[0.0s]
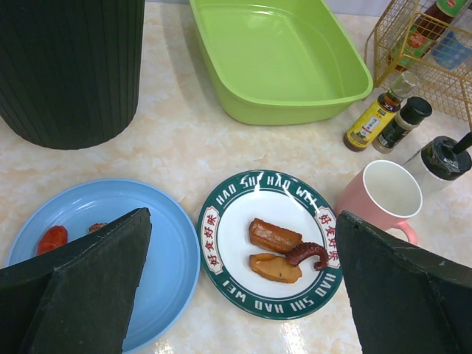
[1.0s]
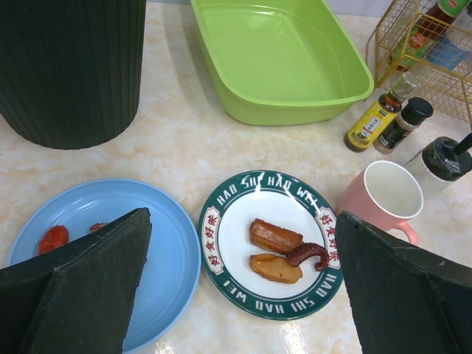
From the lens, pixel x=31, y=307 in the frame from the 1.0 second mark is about 7 cm away.
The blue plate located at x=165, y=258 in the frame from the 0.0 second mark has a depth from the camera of 38 cm.
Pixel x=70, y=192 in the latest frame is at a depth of 38 cm.
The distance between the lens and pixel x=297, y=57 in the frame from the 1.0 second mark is 65 cm.
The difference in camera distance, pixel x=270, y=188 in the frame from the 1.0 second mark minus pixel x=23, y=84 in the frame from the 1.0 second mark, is 14 cm.
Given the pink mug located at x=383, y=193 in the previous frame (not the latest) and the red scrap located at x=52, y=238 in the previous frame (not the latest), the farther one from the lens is the pink mug.
